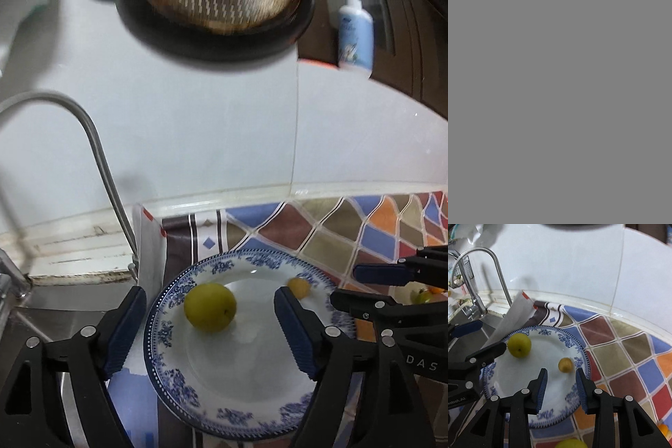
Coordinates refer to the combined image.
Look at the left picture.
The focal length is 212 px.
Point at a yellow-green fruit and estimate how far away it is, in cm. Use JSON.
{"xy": [210, 307], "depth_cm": 17.9}
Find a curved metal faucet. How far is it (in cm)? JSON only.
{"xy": [99, 165], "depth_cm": 15.6}
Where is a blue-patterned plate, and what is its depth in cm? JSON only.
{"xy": [175, 375], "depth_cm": 15.9}
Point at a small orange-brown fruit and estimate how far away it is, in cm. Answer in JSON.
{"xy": [299, 288], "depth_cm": 20.8}
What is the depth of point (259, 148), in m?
0.258
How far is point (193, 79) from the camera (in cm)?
19.4
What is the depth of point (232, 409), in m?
0.133
